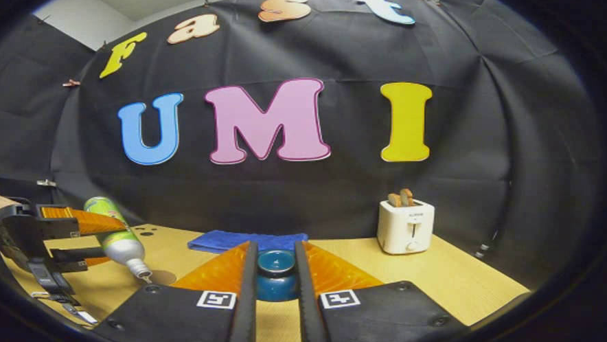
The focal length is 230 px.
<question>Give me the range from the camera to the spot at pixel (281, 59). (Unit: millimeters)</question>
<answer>590 mm</answer>
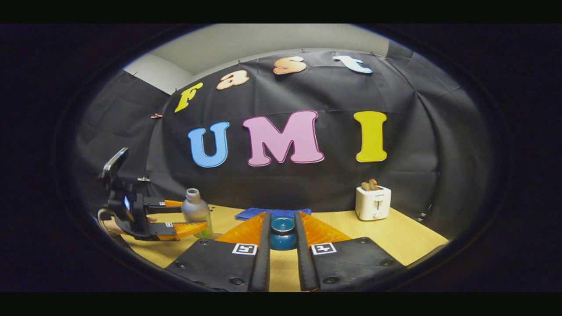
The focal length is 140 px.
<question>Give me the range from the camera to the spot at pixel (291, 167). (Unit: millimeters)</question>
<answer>641 mm</answer>
